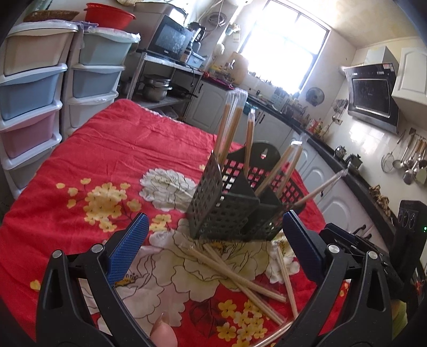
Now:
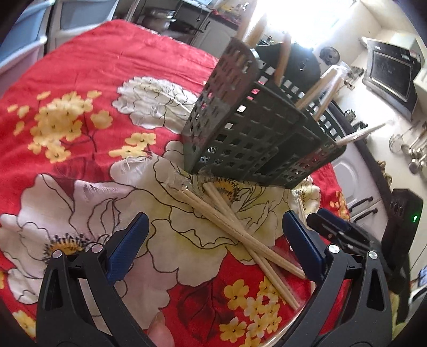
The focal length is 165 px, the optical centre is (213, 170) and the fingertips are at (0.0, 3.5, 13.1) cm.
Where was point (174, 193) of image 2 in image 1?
[185, 250]
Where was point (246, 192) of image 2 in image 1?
[231, 247]
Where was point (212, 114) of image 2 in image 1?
[203, 206]
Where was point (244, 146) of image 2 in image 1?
[225, 221]
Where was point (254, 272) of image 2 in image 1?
[239, 296]
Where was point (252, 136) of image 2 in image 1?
[228, 215]
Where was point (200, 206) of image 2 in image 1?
[201, 257]
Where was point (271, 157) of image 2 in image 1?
[244, 224]
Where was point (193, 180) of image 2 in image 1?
[196, 243]
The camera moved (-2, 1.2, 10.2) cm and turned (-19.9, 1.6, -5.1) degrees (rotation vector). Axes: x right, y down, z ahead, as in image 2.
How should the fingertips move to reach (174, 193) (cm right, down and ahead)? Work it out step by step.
In image 1: (185, 250)
Lens distortion: small
With the camera's turn undone = (185, 250) rotated by (19.9, -1.6, 5.1) degrees = (179, 185)
Shift in y = 185 - 193 = -8 px, too small to triangulate
Depth ≈ 13.1 cm
Right of the camera = (x - centre x) × depth / focal length = (174 - 213) × 13.1 / 165 = -3.1 cm
Down from the camera = (y - centre y) × depth / focal length = (193 - 170) × 13.1 / 165 = 1.8 cm
From the fingertips = (right, down, depth) - fingertips = (-3.1, 1.8, 13.1) - (0.0, 3.5, 13.1) = (-3.1, -1.7, 0.0) cm
Between the fingers? maybe
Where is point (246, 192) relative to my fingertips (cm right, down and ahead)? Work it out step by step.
In image 1: (231, 247)
Lens distortion: small
With the camera's turn undone = (231, 247) rotated by (19.9, -1.6, 5.1) degrees = (221, 186)
Shift in x = 221 - 246 = -25 px
Pixels from centre = 221 - 213 = 8 px
Depth = (focal length × move right - pixels from centre × move ahead) / shift = (165 × (-2) - 8 × 10.2) / (-25) = (-330 - 81.6) / (-25) = -411.6 / (-25) = 16.5 cm
Right of the camera = (x - centre x) × depth / focal length = (246 - 213) × 16.5 / 165 = 3.3 cm
Down from the camera = (y - centre y) × depth / focal length = (192 - 170) × 16.5 / 165 = 2.2 cm
From the fingertips = (right, down, depth) - fingertips = (3.3, 2.2, 16.5) - (0.0, 3.5, 13.1) = (3.3, -1.3, 3.4) cm
Between the fingers? no
